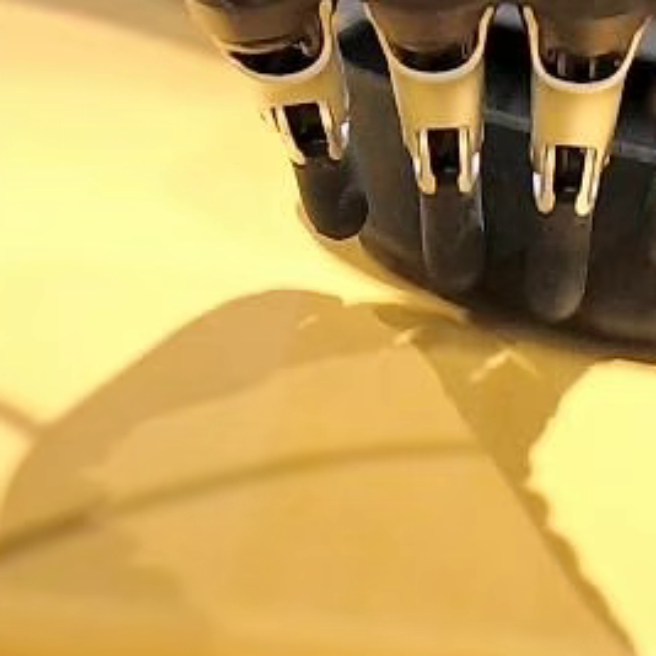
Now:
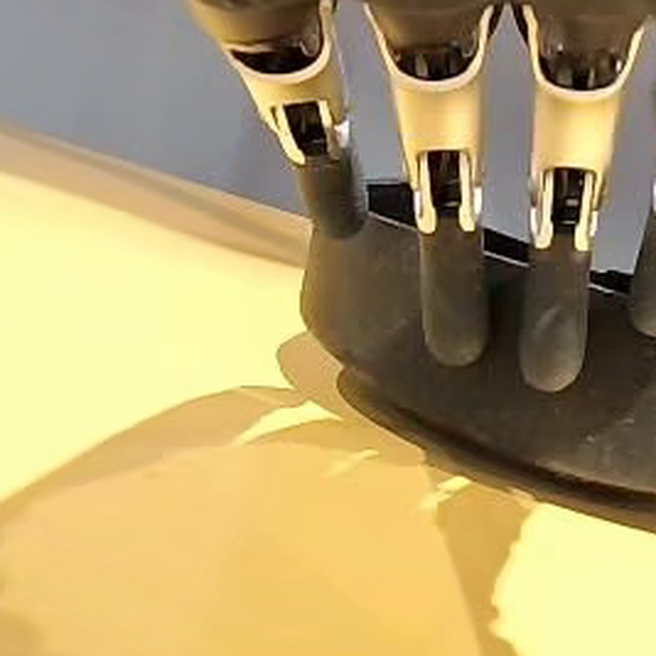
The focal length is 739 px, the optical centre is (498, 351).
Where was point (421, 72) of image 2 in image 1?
on the gripper
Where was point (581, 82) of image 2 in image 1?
on the gripper
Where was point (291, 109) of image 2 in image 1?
on the gripper
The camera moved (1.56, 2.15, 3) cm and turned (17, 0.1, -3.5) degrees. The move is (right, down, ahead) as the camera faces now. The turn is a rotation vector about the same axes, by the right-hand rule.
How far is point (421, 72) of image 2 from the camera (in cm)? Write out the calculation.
Same point in image 1: it moves with the camera, so can't triangulate
Depth ≈ 12.3 cm
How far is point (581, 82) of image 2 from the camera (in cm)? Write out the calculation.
Same point in image 1: it moves with the camera, so can't triangulate
Depth ≈ 11.7 cm
